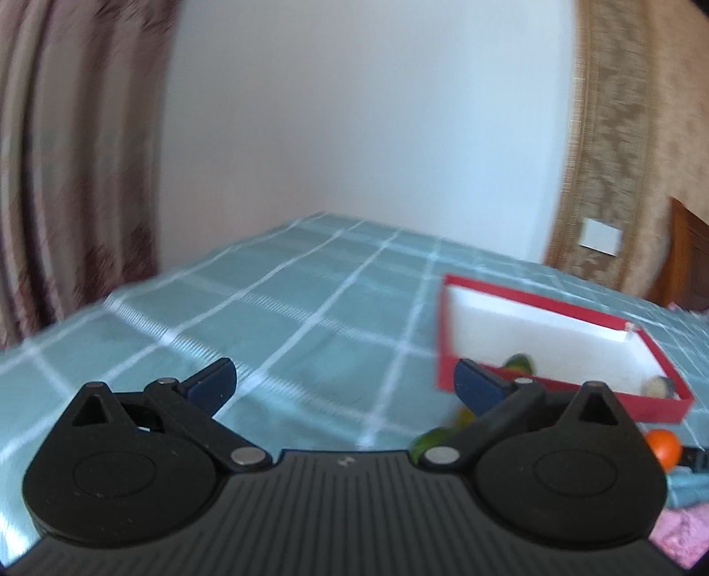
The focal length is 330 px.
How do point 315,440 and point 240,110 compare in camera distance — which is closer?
point 315,440

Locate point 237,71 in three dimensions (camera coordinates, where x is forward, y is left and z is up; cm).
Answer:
(79.3, 31.8, 61.6)

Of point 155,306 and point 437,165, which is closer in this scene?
point 155,306

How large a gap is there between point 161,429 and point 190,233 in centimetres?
101.6

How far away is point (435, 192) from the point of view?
0.905 metres

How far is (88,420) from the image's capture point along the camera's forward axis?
67mm

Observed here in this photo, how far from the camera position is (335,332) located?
0.309m

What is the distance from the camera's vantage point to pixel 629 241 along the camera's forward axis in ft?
2.683

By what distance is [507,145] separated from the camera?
839mm

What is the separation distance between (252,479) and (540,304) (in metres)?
0.425

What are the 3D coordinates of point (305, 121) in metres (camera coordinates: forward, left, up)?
(0.850, 0.111, 0.449)

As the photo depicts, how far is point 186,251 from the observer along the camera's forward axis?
3.271ft

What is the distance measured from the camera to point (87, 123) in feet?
1.925

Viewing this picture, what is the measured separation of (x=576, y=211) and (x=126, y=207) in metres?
1.368

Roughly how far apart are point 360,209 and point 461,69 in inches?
20.74

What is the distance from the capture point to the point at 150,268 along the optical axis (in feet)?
3.235

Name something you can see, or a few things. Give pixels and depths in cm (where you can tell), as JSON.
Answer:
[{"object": "green fruit", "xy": [521, 363], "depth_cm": 24.1}, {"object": "tray", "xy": [448, 328]}, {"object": "curtain", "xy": [75, 155], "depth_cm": 58.5}]

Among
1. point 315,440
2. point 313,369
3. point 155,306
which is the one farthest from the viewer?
point 155,306
